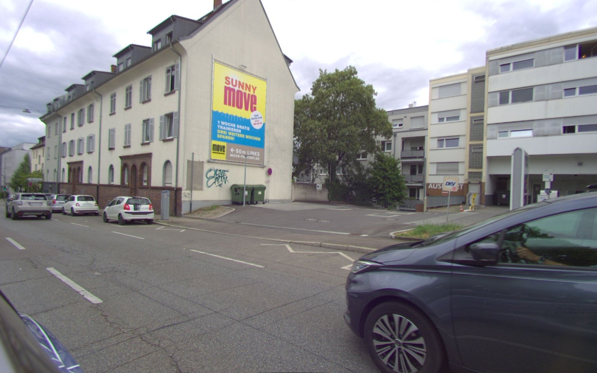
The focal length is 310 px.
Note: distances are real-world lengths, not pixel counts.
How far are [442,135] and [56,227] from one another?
110 feet

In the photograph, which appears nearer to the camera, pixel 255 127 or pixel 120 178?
pixel 255 127

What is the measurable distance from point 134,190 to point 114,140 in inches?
232

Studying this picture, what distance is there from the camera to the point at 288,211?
20907mm

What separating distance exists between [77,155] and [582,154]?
47469mm

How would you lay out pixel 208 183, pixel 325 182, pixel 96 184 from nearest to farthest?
pixel 208 183 < pixel 96 184 < pixel 325 182

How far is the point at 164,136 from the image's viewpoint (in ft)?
70.0

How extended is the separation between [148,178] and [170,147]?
3.62 metres

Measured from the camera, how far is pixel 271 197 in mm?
25316

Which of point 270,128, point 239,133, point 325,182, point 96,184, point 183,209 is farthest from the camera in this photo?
point 325,182

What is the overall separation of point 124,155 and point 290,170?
13916 mm

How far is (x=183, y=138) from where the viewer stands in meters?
19.6

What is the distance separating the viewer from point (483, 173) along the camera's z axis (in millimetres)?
29590

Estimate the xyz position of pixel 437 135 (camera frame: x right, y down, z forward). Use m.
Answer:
(15.41, -5.26, 33.28)

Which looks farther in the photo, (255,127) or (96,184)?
(96,184)

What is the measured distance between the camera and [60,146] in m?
40.2

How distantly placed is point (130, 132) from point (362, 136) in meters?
20.2

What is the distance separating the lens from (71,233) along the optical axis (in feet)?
40.7

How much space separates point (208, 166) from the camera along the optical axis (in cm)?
2081

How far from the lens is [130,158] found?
80.3ft

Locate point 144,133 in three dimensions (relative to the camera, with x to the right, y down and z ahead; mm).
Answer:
(-11424, -3848, 23775)

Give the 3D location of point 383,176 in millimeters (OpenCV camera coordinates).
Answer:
(8870, -905, 30571)

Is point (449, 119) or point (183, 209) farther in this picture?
point (449, 119)
